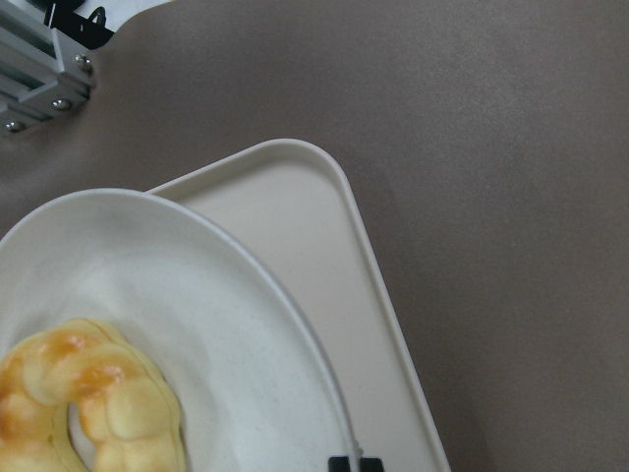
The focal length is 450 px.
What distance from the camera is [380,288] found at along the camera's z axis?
8.08 inches

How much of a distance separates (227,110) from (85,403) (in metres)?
0.154

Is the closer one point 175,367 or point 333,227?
point 175,367

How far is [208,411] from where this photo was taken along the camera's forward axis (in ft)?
0.592

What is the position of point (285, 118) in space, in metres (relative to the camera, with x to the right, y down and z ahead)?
(-0.016, -0.060, 0.234)

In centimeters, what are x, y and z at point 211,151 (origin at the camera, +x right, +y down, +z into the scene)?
(-5.6, -4.4, 24.4)

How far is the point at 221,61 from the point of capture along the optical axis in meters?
0.247

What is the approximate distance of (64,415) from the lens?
0.185m

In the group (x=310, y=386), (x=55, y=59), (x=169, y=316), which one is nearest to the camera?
(x=310, y=386)

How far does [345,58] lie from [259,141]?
0.060 meters

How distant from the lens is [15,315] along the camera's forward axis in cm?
19.8

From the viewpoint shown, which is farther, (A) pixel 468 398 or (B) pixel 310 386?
(A) pixel 468 398

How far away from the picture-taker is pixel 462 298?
204 mm

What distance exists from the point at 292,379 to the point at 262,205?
0.321 ft

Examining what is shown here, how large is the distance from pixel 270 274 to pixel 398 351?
0.078m

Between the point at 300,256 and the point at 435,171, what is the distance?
0.250 feet

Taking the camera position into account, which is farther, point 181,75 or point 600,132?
point 181,75

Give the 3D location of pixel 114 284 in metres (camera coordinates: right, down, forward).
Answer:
(-0.084, 0.021, 0.189)

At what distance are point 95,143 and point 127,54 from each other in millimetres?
54

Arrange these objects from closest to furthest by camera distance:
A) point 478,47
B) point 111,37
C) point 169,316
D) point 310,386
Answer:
1. point 310,386
2. point 169,316
3. point 478,47
4. point 111,37

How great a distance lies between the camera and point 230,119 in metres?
0.243

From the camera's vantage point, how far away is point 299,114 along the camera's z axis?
0.233 m

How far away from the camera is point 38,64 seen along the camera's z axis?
8.92 inches
